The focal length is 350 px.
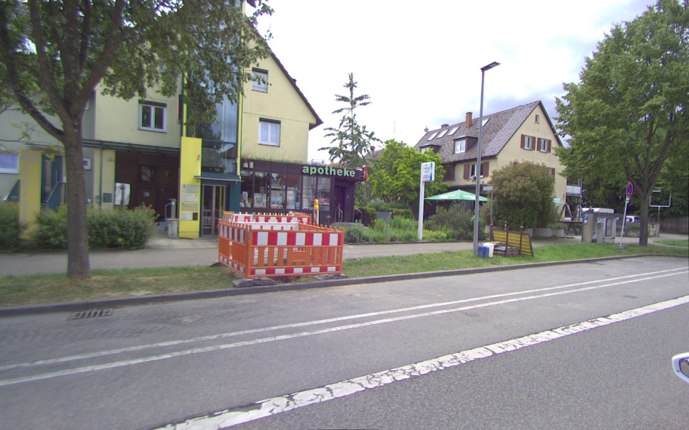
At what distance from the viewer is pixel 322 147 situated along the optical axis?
2824cm

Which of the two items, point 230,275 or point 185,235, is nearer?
point 230,275

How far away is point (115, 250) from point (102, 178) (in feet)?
27.7

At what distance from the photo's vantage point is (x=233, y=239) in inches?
283

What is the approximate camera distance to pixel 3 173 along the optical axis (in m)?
15.4

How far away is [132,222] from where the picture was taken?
10031 mm

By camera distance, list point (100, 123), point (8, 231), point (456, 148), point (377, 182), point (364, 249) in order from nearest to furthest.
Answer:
point (8, 231) < point (364, 249) < point (100, 123) < point (377, 182) < point (456, 148)

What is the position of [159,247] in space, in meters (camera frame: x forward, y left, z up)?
(10.17, 5.41, -0.82)

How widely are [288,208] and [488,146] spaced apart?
77.0 ft

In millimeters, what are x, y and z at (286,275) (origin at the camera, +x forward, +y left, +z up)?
(8862, 1510, -1400)

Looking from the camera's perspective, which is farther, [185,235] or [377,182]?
[377,182]

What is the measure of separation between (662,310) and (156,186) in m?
18.3

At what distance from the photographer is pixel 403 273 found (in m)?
8.41

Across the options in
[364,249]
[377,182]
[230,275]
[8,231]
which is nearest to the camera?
[230,275]

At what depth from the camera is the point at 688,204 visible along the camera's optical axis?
3923cm

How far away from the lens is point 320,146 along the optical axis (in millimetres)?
28231

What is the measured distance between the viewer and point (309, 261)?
939 cm

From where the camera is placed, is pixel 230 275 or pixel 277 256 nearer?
pixel 230 275

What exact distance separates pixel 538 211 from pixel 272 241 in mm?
19585

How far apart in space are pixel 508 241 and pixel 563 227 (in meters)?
18.7

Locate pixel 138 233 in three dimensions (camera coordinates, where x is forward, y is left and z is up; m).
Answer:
(10.16, 5.99, -0.43)

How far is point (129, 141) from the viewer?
14.6m

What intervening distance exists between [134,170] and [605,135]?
70.3 feet
